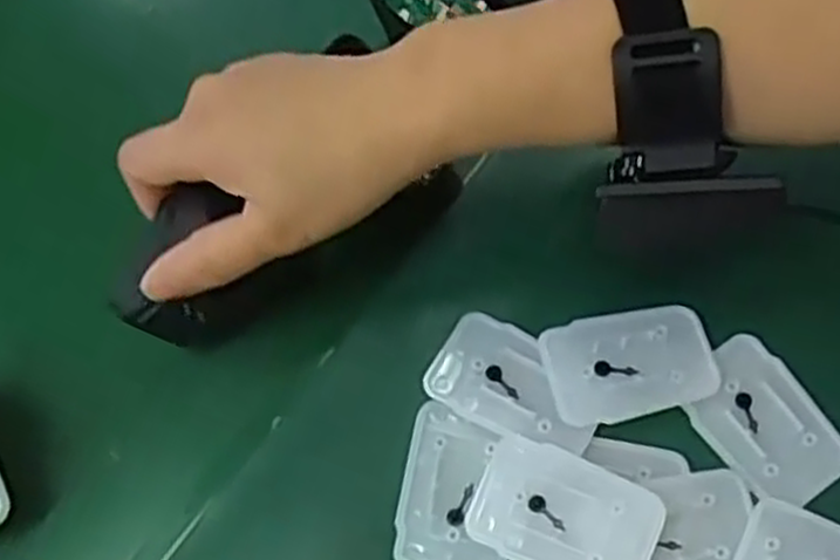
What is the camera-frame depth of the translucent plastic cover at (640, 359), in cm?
37.8
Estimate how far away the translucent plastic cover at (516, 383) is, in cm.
37.6
